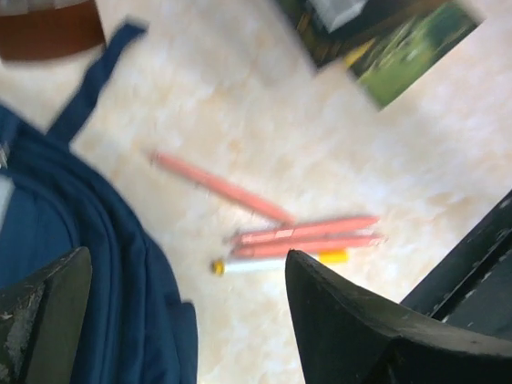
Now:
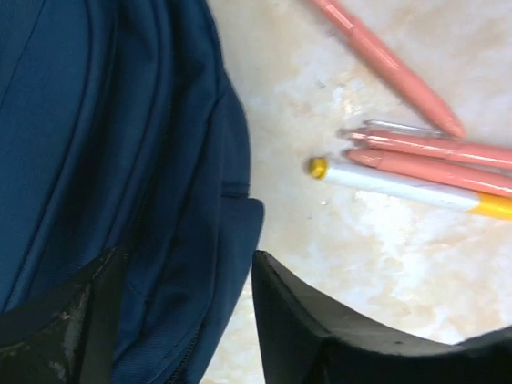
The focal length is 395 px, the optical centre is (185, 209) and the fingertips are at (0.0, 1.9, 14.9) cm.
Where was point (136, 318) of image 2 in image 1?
out of view
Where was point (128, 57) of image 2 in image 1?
[90, 240]
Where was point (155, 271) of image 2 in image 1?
[139, 364]
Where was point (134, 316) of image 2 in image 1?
out of view
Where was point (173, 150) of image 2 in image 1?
[130, 286]
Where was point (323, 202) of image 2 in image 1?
[230, 289]
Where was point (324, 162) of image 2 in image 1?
[221, 263]
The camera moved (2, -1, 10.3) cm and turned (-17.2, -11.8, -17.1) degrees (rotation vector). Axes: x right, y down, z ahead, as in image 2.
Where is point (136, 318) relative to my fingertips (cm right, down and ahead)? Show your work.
Same point in image 1: out of view, so can't triangulate
Depth: about 16.9 cm
Right of the camera = (x - centre x) * depth / focal length = (136 - 185) * 16.9 / 395 = -2.1 cm
Down from the camera = (y - centre y) * depth / focal length = (318 - 209) * 16.9 / 395 = 4.7 cm
From the fingertips = (right, down, depth) - fingertips = (-2.1, 4.7, 16.9) - (0.0, 1.9, 14.9) = (-2.1, 2.8, 2.0) cm
Between the fingers? no
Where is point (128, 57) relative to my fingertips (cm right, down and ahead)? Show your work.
Same point in image 1: (90, 240)
Lens distortion: small
With the camera's turn undone = (90, 240) rotated by (17.2, 11.8, 17.1) degrees = (184, 104)
Shift in x = 184 - 128 = 56 px
Pixels from centre = 184 - 185 = -1 px
Depth = (focal length * move right - pixels from centre * move ahead) / shift = (395 * 2 - (-1) * 10.3) / 56 = (790 - (-10.3)) / 56 = 800.3 / 56 = 14.3 cm
Right of the camera = (x - centre x) * depth / focal length = (128 - 185) * 14.3 / 395 = -2.1 cm
Down from the camera = (y - centre y) * depth / focal length = (57 - 209) * 14.3 / 395 = -5.5 cm
From the fingertips = (right, down, depth) - fingertips = (-2.1, -5.5, 14.3) - (0.0, 1.9, 14.9) = (-2.1, -7.4, -0.6) cm
Between the fingers? no
